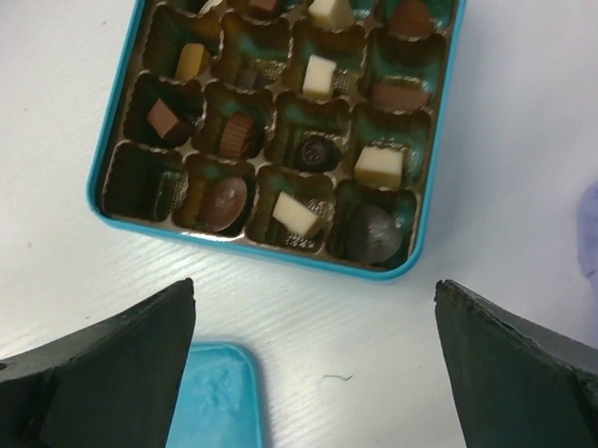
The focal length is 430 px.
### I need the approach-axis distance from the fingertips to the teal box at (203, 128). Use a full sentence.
Counting only the direction the gripper points, the teal box at (203, 128) is ahead of the jaw tips by 4.9 inches.

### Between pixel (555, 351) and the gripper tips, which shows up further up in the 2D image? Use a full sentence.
In the 2D image, the gripper tips appear further up.

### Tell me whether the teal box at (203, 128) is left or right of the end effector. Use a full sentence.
For alignment with the teal box at (203, 128), the direction of travel is left.

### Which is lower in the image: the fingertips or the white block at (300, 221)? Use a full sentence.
The fingertips are lower in the image.

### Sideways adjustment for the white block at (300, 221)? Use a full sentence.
Laterally, the white block at (300, 221) lies away from the gripper tips by 0.3 inches to the left.

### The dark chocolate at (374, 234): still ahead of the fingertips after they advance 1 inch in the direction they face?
yes

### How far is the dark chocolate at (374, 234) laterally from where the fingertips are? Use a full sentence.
Seen from the wrist camera, the dark chocolate at (374, 234) is offset from the fingertips by 1.3 inches to the right.

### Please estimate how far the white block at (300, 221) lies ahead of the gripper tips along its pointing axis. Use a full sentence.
The forward distance from the fingertips along the gripper's axis to the white block at (300, 221) is 3.2 inches.

